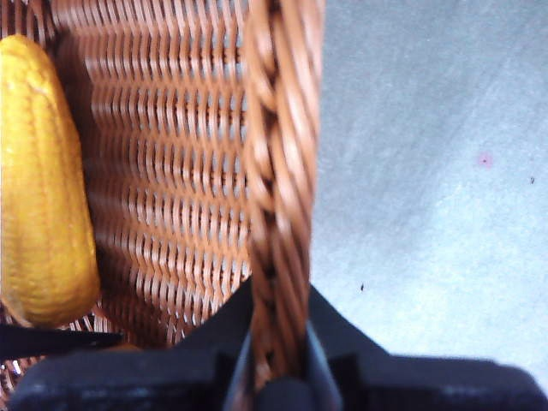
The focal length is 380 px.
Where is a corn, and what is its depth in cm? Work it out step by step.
Location: (43, 180)
Opposite edges: (50, 58), (50, 327)
Size in the image = 327 - 58 = 269 px
Actual size ≈ 13.1 cm
Distance from the camera = focal length · actual size / size in the image = 380 · 13.1 / 269 = 18.5 cm
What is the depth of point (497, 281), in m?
0.302
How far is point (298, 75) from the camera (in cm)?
8.7
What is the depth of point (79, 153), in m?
0.199
